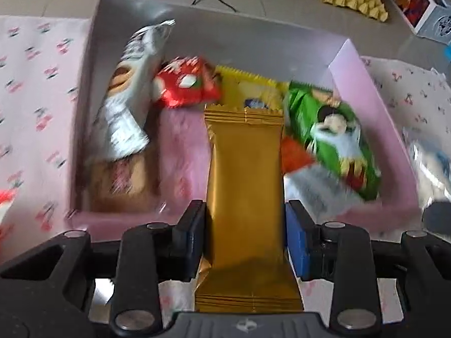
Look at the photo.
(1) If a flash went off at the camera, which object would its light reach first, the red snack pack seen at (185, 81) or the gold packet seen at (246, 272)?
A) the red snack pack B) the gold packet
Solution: B)
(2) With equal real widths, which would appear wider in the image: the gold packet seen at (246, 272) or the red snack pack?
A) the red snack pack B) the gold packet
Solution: B)
